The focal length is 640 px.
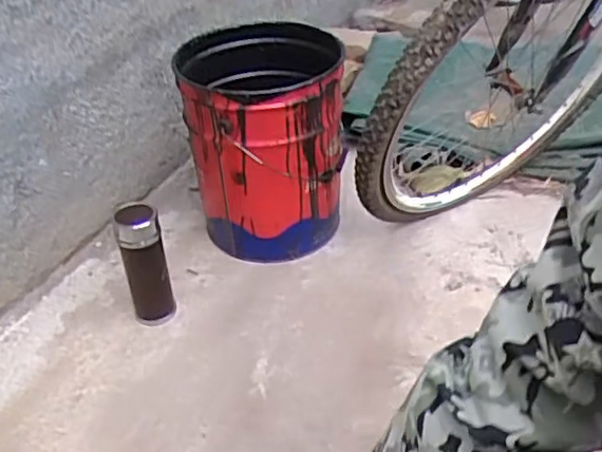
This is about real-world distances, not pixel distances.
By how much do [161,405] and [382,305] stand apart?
1.356ft

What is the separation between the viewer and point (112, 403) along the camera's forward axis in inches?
38.25

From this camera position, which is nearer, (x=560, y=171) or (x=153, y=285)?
(x=153, y=285)

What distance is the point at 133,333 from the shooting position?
1076 millimetres

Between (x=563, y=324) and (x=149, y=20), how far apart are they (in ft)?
3.50

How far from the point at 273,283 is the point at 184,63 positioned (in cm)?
44.3

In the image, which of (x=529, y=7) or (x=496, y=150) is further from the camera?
(x=496, y=150)

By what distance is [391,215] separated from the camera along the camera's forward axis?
1177 mm

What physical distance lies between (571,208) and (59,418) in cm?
83.4

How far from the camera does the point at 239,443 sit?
915mm

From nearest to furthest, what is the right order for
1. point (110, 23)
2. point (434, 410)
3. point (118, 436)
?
1. point (434, 410)
2. point (118, 436)
3. point (110, 23)

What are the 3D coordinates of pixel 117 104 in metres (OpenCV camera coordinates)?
(-0.348, -0.232, 1.217)

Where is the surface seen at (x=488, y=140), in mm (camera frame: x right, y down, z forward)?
(430, -195, 1470)

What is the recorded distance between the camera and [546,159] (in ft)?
4.69

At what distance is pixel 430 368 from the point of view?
0.47 meters

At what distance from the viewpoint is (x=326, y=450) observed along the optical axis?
2.948 ft

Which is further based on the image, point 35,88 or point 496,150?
point 496,150

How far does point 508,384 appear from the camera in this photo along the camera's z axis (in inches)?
16.55

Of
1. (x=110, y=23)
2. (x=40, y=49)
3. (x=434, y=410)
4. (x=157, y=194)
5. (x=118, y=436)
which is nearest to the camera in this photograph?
(x=434, y=410)

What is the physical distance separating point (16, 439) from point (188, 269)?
1.345ft

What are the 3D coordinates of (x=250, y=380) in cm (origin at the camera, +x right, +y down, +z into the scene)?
(-7.9, 24.5, 101.2)

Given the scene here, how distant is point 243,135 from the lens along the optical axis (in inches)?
40.02

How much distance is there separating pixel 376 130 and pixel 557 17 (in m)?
0.43
